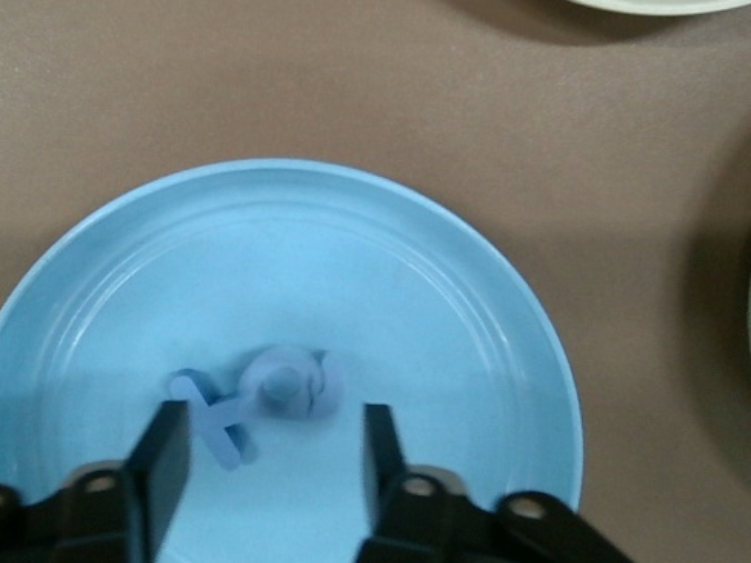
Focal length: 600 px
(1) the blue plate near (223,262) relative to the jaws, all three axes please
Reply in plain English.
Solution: In gripper coordinates, the offset from the fingertips to the blue plate is 0.8in to the left, 1.9in up and 1.5in forward.
